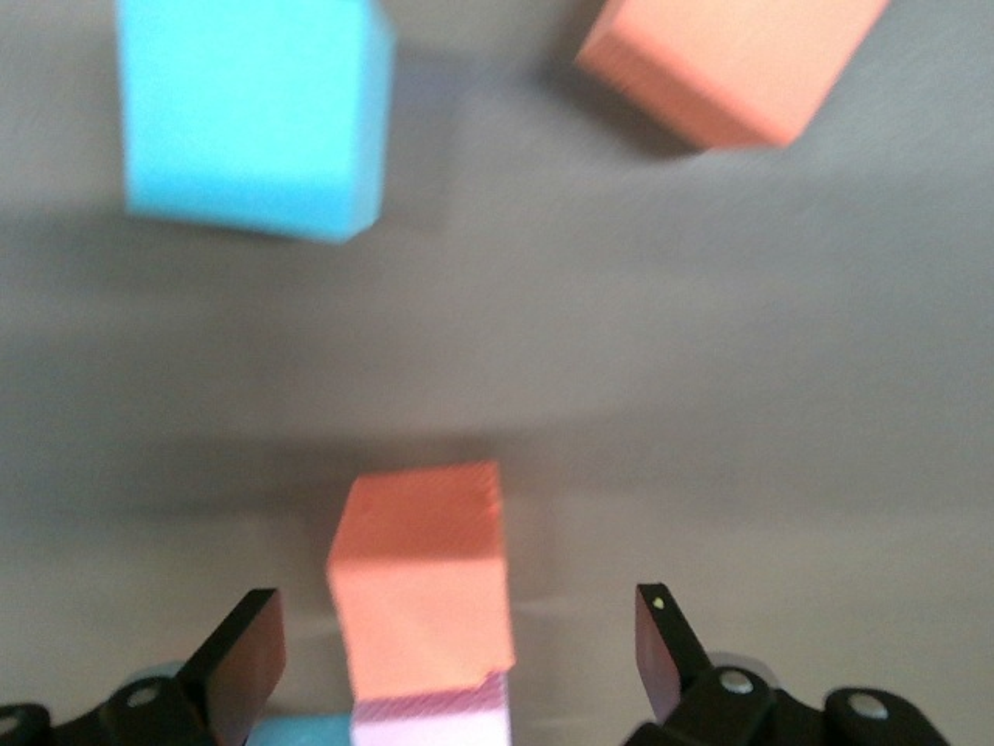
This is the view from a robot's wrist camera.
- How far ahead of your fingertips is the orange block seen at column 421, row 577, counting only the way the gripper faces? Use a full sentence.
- Along the tool axis, the orange block seen at column 421, row 577 sits beyond the tool tip by 3.5 centimeters.
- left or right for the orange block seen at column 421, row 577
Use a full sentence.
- With respect to the fingers, the orange block seen at column 421, row 577 is located on the left.
